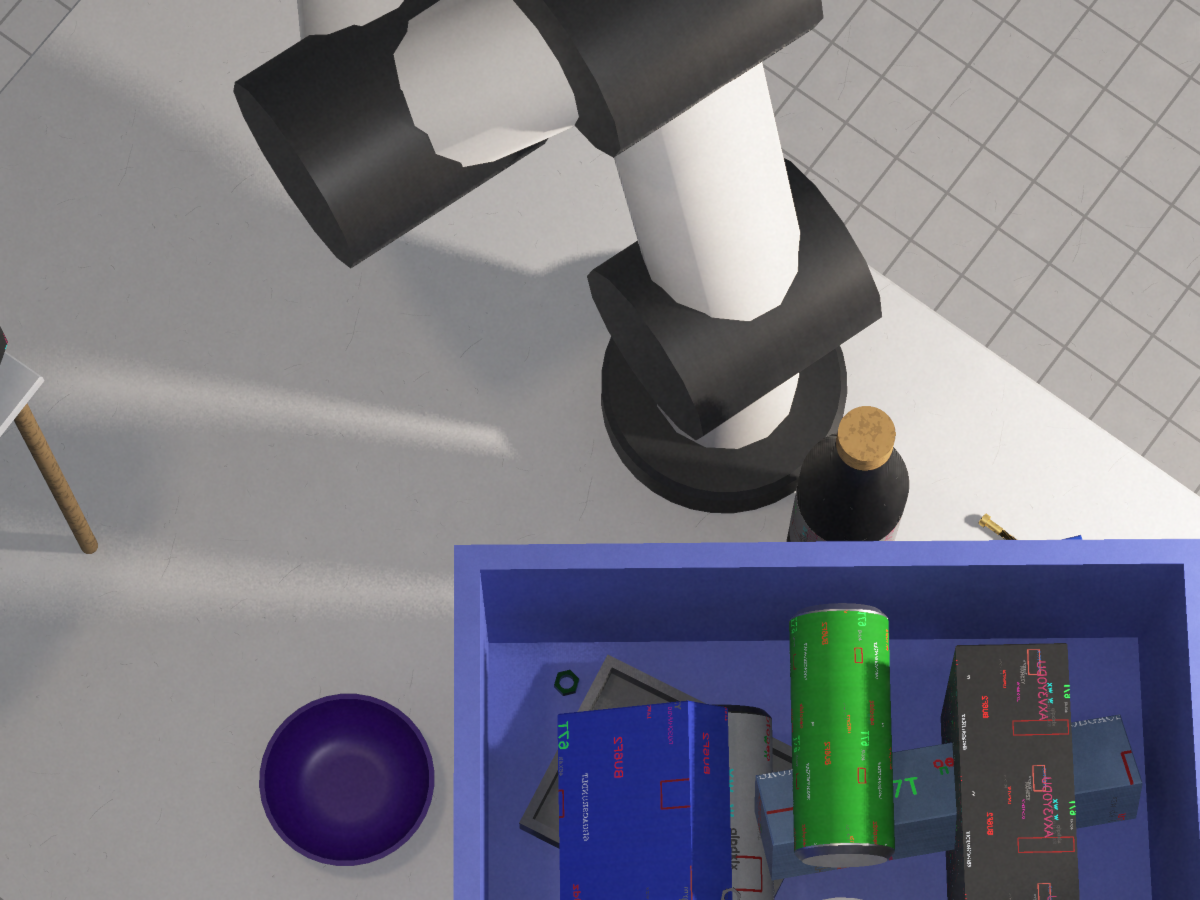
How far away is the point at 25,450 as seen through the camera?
2.100 meters

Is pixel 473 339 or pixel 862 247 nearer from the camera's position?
pixel 473 339

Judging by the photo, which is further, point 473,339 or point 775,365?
point 473,339

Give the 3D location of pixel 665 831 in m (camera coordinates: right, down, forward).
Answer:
(0.035, 0.202, 1.910)

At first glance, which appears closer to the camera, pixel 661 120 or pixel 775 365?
pixel 661 120

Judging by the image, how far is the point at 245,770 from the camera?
204.7 cm

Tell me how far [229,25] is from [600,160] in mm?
241

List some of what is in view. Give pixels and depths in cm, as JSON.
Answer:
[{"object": "can", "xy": [841, 736], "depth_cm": 188.8}, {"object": "nut", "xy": [562, 676], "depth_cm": 205.4}]

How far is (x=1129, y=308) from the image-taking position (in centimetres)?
292.5

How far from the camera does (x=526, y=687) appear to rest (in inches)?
81.01

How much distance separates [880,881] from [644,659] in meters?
0.184

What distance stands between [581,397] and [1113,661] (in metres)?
0.344

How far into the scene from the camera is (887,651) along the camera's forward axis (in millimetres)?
1919

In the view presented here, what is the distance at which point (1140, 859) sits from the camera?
2030mm

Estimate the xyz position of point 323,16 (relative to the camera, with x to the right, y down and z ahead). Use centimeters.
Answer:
(-13.6, -21.3, 177.1)

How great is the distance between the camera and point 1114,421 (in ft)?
9.508

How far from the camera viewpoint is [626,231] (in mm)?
2140

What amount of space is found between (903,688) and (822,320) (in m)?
0.264
